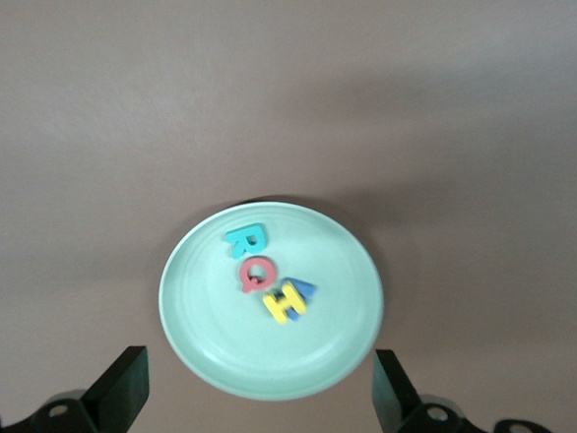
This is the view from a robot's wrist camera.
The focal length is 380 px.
depth of the spot at pixel (360, 312): 35.4cm
the blue letter at (303, 288) camera depth: 35.4cm
measured depth of the spot at pixel (24, 56): 30.4cm
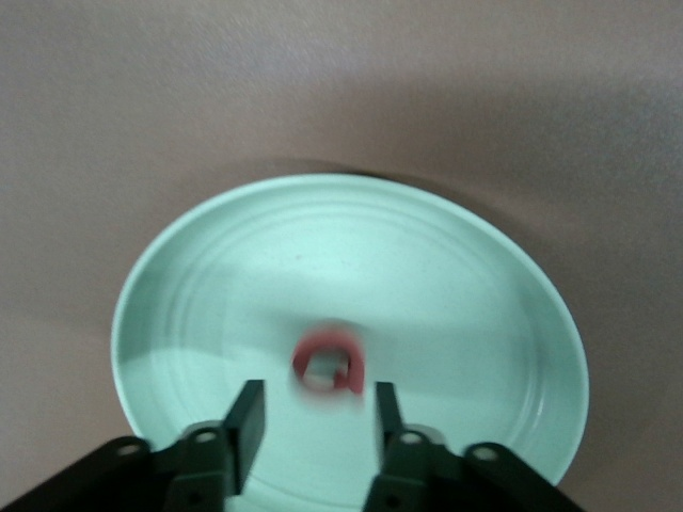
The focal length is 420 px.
depth of the spot at pixel (555, 128): 14.9cm
the red letter at (332, 362) camera depth: 16.5cm
measured depth of the spot at pixel (84, 304): 20.5cm
